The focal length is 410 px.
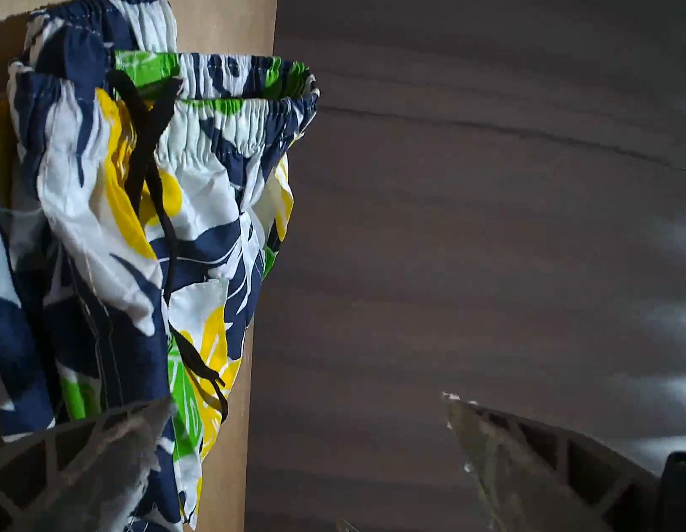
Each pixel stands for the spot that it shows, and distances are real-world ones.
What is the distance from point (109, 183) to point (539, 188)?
3.651 ft

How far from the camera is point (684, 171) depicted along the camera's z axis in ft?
3.42

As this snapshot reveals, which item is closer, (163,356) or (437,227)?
(163,356)

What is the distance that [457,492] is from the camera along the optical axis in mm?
1220

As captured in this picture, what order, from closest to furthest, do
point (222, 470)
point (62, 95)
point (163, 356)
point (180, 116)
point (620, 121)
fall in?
1. point (62, 95)
2. point (163, 356)
3. point (180, 116)
4. point (222, 470)
5. point (620, 121)

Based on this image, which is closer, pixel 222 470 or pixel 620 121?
pixel 222 470

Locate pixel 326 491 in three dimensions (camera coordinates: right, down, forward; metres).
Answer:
(-0.046, 0.705, 1.218)

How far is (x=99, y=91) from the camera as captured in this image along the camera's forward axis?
119 mm

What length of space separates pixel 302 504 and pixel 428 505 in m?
0.40

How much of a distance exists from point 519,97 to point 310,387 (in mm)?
936

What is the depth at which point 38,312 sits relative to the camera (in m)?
0.12

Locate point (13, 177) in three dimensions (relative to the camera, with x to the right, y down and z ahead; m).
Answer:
(-0.098, -0.027, 0.108)

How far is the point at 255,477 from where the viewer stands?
1.21 m

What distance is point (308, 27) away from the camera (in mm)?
958

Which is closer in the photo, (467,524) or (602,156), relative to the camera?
(602,156)

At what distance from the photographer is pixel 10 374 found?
0.11 meters

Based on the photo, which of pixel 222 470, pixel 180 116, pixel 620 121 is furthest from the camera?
pixel 620 121

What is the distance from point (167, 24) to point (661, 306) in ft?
4.64

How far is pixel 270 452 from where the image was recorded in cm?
118.8

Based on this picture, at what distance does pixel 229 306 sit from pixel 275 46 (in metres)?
0.91

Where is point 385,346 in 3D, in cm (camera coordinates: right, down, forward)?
(12.2, 21.9, 112.8)

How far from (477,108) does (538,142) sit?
0.600ft

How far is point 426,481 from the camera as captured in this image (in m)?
1.21
